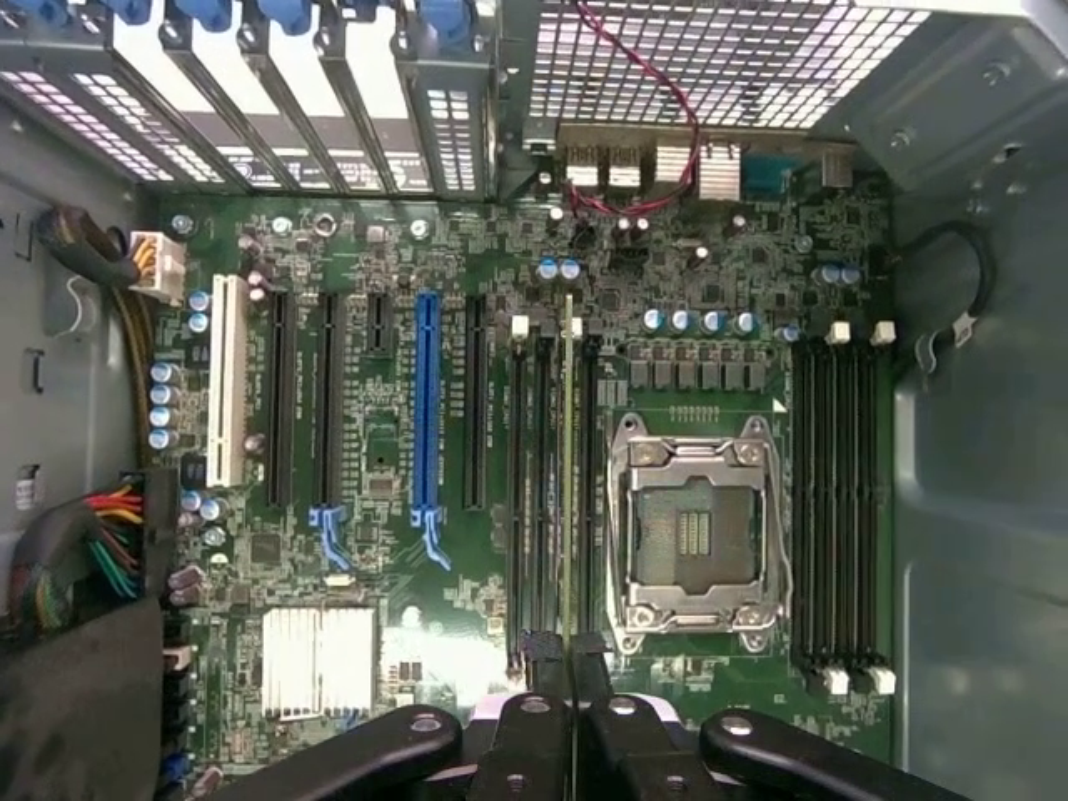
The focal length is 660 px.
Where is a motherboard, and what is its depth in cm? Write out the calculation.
Pixel: (458, 429)
Edges: (183, 485), (891, 467)
Size in pixels = sqrt((891 - 183)^2 + (485 - 467)^2) = 708 px
Real size ≈ 30.7 cm
Distance = focal length * real size / size in pixels = 660 * 30.7 / 708 = 28.6 cm
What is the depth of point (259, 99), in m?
0.202
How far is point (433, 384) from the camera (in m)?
0.279
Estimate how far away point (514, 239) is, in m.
0.289
